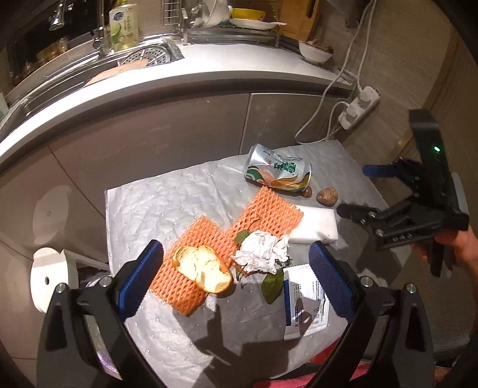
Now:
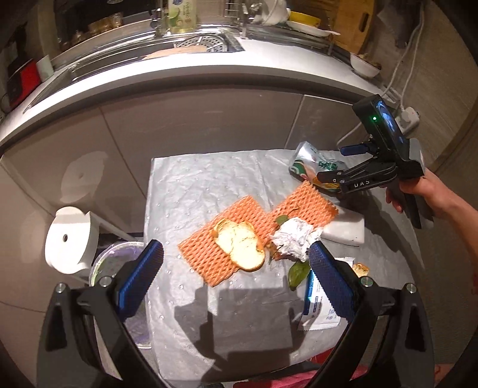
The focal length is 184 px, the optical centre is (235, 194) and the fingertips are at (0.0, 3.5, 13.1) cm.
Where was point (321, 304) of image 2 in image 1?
[303, 312]
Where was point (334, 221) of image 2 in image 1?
[300, 224]
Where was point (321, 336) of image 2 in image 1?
[312, 340]
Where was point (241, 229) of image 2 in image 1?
[202, 253]
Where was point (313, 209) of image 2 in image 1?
[275, 215]
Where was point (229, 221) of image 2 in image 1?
[187, 247]
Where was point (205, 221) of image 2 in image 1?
[166, 249]
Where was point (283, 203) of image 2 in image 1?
[242, 216]
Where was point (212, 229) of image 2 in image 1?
[172, 259]
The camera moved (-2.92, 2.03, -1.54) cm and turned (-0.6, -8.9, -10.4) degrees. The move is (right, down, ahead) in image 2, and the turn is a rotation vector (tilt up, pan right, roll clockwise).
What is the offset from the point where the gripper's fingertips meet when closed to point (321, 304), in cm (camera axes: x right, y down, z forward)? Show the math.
Match in image 1: (303, 312)
Lens distortion: too large to triangulate
Depth by eye ~ 20.2 cm
Right of the camera ~ 12.0 cm
Down from the camera ~ 15.3 cm
Offset = (right, down, depth) - fingertips = (12.0, 15.3, 20.2) - (0.0, 3.5, 13.1) = (12.0, 11.8, 7.1) cm
Would the fingertips close on that exact spot? no
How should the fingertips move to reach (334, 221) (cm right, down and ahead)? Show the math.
Match in image 1: (300, 224)
Lens distortion: too large to triangulate
Depth by eye ~ 27.1 cm
Right of the camera ~ 16.3 cm
Down from the camera ~ 4.6 cm
Offset = (right, down, depth) - fingertips = (16.3, 4.6, 27.1) - (0.0, 3.5, 13.1) = (16.3, 1.1, 14.0) cm
Would the fingertips close on that exact spot? no
